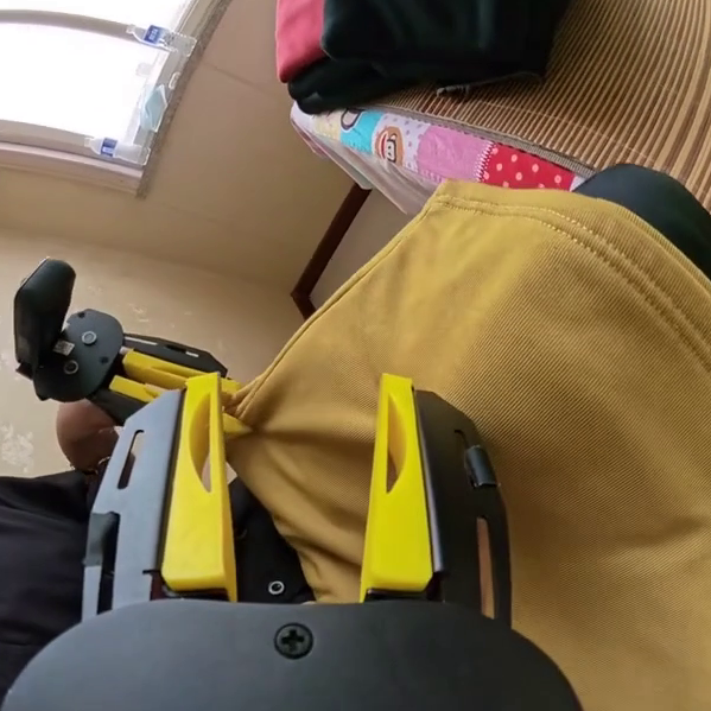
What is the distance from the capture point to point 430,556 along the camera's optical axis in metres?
0.06

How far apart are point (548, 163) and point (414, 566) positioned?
1.129 feet

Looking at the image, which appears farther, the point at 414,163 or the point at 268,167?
the point at 268,167

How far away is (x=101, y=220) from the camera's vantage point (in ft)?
3.02

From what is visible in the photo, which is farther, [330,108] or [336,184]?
[336,184]

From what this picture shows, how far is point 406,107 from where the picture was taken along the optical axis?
16.02 inches

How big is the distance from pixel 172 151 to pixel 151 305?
55.6 centimetres

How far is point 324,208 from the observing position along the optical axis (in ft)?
4.46

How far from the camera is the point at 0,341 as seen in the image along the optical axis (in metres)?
0.48

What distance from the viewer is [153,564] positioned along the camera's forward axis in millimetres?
50

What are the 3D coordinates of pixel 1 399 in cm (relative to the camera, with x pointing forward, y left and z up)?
(40.9, 69.4, -7.2)

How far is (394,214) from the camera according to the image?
1268 mm

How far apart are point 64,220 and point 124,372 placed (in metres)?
1.19

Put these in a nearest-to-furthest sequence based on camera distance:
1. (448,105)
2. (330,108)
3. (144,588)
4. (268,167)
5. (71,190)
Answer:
(144,588) → (448,105) → (330,108) → (71,190) → (268,167)

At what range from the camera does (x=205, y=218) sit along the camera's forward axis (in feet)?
3.74

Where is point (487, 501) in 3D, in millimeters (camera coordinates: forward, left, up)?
(76, -34, -35)

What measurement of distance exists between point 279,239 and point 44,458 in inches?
47.07

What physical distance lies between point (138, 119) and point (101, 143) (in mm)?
162

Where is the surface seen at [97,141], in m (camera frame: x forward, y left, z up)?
(0.806, 0.856, 0.790)

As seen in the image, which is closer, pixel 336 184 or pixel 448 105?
pixel 448 105

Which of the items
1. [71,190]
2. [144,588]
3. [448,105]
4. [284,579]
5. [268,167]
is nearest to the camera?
[144,588]

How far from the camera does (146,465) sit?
2.73 inches

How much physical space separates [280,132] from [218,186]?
306mm
